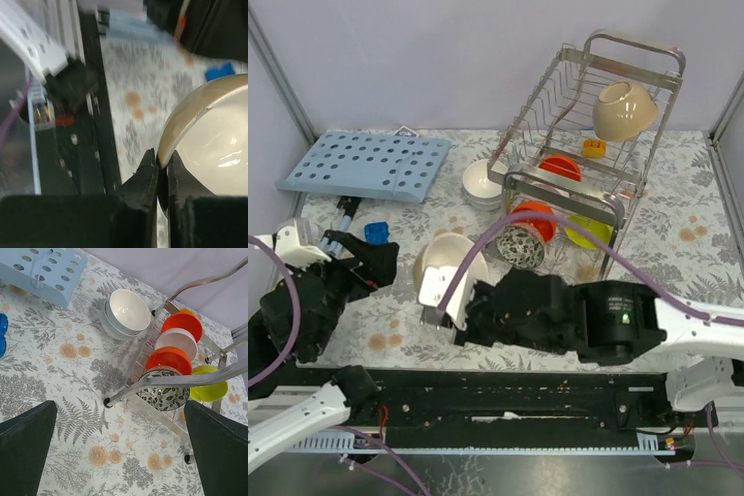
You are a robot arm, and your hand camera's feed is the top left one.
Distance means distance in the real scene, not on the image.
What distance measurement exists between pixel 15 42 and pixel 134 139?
0.287 meters

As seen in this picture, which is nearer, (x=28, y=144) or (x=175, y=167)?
(x=175, y=167)

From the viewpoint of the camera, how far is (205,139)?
0.172m

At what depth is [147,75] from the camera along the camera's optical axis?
0.577 m

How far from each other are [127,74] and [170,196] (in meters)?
0.522

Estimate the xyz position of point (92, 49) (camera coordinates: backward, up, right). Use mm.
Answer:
(-582, 184, -75)

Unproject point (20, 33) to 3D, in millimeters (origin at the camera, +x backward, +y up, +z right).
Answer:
(-364, 133, -150)

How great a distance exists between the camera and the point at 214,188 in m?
0.166

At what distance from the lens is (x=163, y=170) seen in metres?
0.102

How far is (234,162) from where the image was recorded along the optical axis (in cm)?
17.3

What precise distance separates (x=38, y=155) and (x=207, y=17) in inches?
16.65

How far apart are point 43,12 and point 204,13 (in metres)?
0.534

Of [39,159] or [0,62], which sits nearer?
[39,159]

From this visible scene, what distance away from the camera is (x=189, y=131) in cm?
16.7

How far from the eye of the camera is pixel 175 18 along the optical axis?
18.2cm

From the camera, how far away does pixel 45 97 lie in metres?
0.527

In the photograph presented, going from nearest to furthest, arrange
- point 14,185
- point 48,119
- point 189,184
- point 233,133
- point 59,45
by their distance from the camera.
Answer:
point 189,184
point 233,133
point 59,45
point 14,185
point 48,119

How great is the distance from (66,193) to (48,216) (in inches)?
18.16

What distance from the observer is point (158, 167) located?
0.359 ft

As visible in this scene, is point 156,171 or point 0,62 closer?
point 156,171

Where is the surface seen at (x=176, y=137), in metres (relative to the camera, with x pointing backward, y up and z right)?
(-0.107, -0.007, 0.025)

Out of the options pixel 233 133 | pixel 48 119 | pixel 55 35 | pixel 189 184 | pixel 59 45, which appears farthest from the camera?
pixel 55 35

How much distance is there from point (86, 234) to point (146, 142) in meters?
0.495
